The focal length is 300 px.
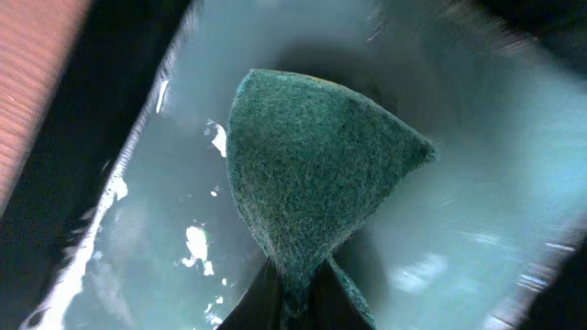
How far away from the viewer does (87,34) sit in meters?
0.12

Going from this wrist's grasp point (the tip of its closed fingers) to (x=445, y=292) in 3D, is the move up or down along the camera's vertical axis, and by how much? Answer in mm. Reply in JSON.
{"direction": "down", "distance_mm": 22}

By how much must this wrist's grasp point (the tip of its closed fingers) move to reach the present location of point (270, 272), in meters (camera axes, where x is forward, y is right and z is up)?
(-0.017, -0.006, 0.006)

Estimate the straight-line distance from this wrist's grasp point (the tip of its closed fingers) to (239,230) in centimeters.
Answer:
3.9

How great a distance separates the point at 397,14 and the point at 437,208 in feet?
0.26

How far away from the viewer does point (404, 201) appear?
0.12 meters

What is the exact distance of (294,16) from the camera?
112 millimetres

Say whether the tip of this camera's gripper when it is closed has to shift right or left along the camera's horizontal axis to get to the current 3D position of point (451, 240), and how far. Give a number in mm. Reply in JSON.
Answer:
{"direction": "right", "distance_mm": 67}

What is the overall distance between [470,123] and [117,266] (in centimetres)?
15.9

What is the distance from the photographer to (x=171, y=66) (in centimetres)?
11.6

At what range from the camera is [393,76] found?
0.12 meters

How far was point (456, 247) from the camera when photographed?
0.13 m

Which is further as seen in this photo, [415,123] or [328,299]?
[415,123]

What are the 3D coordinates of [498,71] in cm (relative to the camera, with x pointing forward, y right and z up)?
(11.3, 7.8, 3.6)

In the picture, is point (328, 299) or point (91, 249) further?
point (91, 249)

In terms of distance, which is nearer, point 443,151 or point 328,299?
point 328,299

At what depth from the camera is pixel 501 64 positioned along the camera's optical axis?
11.3cm

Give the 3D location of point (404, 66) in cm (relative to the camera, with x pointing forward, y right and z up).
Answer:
(11.5, 4.2, 3.8)

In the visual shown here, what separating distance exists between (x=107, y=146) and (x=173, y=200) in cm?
3.4

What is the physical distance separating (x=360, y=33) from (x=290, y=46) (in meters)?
0.03

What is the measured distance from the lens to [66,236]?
0.13 meters

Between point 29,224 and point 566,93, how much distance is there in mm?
227

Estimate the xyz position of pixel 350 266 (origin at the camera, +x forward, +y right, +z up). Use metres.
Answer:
(0.128, 0.024, -0.043)

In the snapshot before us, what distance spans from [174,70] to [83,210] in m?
0.07

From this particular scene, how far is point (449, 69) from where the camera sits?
0.11 metres
